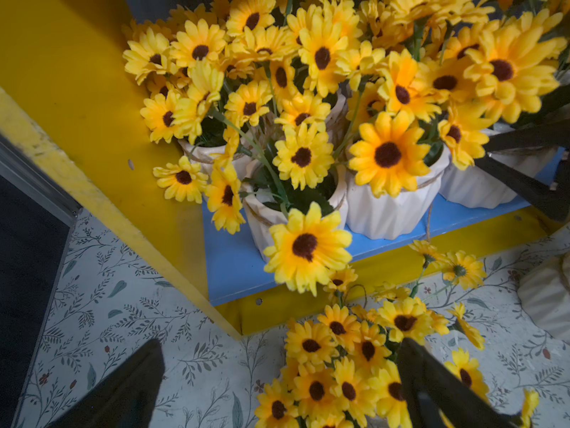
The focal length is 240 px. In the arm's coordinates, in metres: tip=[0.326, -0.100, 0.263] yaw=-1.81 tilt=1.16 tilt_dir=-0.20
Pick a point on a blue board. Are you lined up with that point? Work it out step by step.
Blue board: at (237, 277)
Where the gripper would land if lowered vertically: (292, 382)
Offset right in the image ≈ -0.051 m
Offset up in the image ≈ 0.081 m
Image right, in the arm's axes = (cos(yaw), sin(yaw)) = (cos(-1.81), sin(-1.81)) = (-0.237, -0.972)
Image up, in the arm's axes = (-sin(yaw), cos(yaw)) = (0.972, -0.237)
Move = offset right × image right + offset up × image up = -0.051 × (-0.237, -0.972) + 0.081 × (0.972, -0.237) = (0.091, 0.030) m
New position = tip + move = (0.326, -0.100) + (0.091, 0.030) = (0.417, -0.070) m
Distance to move = √(0.091² + 0.030²) = 0.096 m
Lined up (within 0.02 m)? 0.096 ≥ 0.02, so no
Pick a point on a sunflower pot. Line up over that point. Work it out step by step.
Sunflower pot: at (560, 311)
Where the gripper would land if lowered vertically: (292, 382)
Offset right in the image ≈ 0.303 m
Offset up in the image ≈ 0.069 m
Image right, in the arm's axes = (cos(yaw), sin(yaw)) = (cos(-1.81), sin(-1.81)) = (-0.237, -0.972)
Image up, in the arm's axes = (-sin(yaw), cos(yaw)) = (0.972, -0.237)
Move = offset right × image right + offset up × image up = 0.303 × (-0.237, -0.972) + 0.069 × (0.972, -0.237) = (-0.005, -0.311) m
New position = tip + move = (0.326, -0.100) + (-0.005, -0.311) = (0.321, -0.411) m
Distance to move = √((-0.005)² + (-0.311)²) = 0.311 m
Lined up to begin with (within 0.02 m)? 0.311 ≥ 0.02, so no
